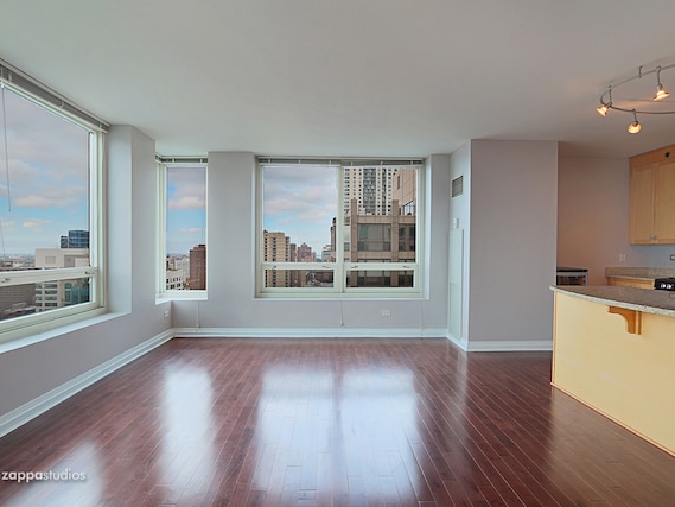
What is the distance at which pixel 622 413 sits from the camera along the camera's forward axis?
293 cm

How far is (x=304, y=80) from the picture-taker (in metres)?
3.18

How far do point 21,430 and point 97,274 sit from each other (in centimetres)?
192

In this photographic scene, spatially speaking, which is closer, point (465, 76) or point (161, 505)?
point (161, 505)

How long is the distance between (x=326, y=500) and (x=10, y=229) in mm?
3230

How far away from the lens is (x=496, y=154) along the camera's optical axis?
493cm

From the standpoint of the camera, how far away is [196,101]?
3672 mm

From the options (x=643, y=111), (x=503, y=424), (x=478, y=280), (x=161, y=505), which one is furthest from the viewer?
(x=478, y=280)

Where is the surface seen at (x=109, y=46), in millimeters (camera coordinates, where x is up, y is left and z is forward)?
(1438, 1587, 2677)

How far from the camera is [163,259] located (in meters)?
6.06

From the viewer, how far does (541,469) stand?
2.30m

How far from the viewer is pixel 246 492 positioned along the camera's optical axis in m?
2.08

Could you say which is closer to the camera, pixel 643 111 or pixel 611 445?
pixel 611 445

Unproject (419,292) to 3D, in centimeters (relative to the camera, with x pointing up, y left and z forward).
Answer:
(-63, -131, 612)

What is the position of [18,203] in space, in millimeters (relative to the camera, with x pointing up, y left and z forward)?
(420, 2686, 3239)

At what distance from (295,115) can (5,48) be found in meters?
2.33

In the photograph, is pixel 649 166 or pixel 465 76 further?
pixel 649 166

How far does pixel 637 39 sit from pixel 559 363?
2749 mm

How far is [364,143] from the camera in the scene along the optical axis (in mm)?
5104

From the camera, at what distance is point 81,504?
6.50ft

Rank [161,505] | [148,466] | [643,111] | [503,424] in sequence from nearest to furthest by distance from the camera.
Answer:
1. [161,505]
2. [148,466]
3. [503,424]
4. [643,111]

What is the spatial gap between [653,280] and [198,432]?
5626 millimetres

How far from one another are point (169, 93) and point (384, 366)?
11.5 feet
